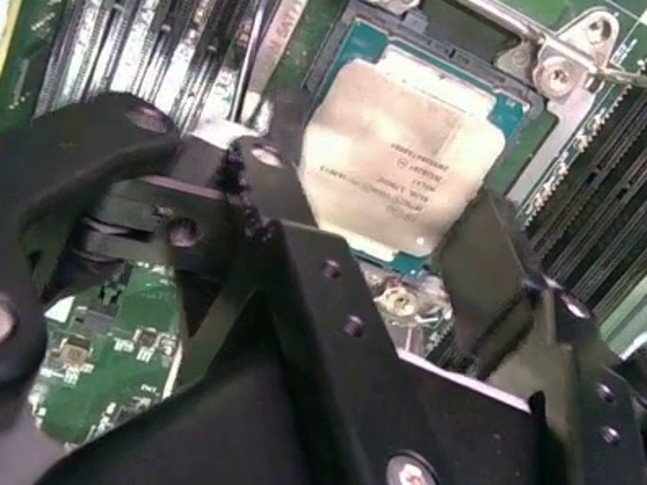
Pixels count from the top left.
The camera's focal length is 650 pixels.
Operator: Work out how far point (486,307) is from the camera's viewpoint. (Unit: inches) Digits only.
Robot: 5.2
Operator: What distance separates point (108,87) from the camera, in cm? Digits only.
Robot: 14.3
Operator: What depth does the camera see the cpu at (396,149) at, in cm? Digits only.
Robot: 14.8
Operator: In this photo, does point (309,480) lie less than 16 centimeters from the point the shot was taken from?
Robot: yes
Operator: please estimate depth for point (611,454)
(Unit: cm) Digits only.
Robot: 8.2
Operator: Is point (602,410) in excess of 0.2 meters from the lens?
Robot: no
